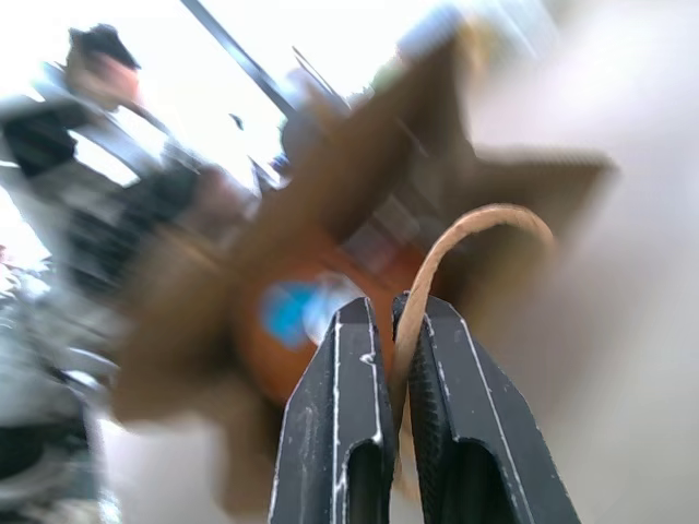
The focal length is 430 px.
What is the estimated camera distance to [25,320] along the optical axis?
237mm

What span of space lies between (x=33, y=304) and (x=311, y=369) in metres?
0.223

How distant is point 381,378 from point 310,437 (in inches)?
0.55

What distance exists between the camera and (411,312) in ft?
0.250

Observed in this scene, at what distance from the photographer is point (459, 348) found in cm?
7.0

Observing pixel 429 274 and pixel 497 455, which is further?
pixel 429 274

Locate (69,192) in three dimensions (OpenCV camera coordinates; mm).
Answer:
(-120, -30, 185)

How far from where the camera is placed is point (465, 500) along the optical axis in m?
0.061

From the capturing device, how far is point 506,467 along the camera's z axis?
0.183 feet

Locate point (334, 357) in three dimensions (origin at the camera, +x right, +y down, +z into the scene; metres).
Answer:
(-0.002, 0.015, 0.070)

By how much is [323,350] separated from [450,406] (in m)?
0.022

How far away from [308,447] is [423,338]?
26mm

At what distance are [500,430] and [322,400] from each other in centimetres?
2.5

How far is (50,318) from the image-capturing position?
22.7cm

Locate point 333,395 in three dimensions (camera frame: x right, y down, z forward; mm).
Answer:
(-2, 20, 63)

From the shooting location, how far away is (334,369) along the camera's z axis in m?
0.068

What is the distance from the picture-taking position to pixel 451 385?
2.51 inches

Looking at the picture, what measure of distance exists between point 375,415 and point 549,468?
24 mm

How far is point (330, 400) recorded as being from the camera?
63 mm
